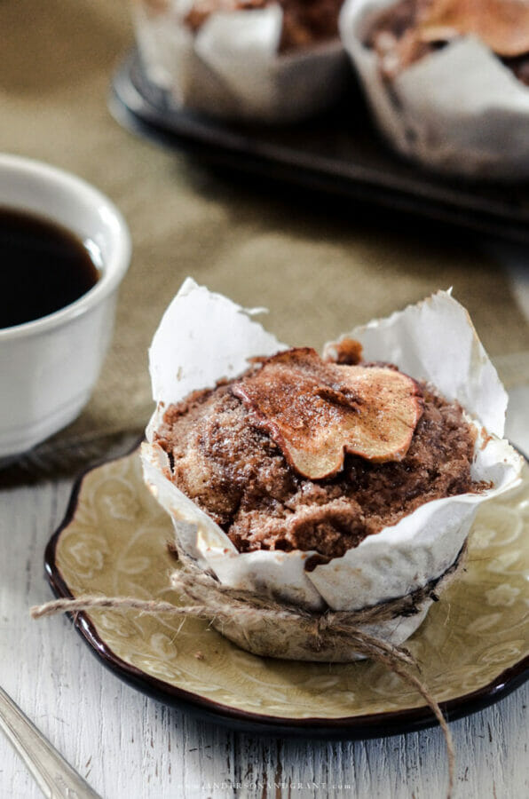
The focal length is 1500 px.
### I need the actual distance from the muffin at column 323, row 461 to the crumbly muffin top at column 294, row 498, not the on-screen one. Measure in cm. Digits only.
1.1

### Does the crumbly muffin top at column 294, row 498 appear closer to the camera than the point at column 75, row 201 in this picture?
Yes

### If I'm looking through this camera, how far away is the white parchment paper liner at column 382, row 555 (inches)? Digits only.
13.2

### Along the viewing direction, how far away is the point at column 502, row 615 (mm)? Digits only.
369

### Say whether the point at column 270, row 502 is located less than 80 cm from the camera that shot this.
Yes

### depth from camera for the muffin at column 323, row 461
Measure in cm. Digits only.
35.0

